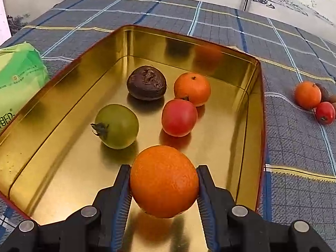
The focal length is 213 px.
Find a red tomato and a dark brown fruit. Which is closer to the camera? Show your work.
Red tomato: at (178, 117), depth ≈ 18.0 cm
Dark brown fruit: at (146, 82), depth ≈ 21.2 cm
Comparison: 18.0 < 21.2
Answer: red tomato
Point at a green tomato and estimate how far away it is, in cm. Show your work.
Pixel: (118, 125)
Edge pixels: (100, 109), (133, 143)
Apparent span = √((133 - 100)² + (143 - 109)²) = 47 px
True span ≈ 3.8 cm
Distance = focal length × true span / apparent span = 213 × 3.8 / 47 = 17.2 cm
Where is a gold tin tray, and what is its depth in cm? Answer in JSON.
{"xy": [55, 131], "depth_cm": 18.4}
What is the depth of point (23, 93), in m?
0.160
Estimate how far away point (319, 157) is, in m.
0.193
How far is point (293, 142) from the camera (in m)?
0.206
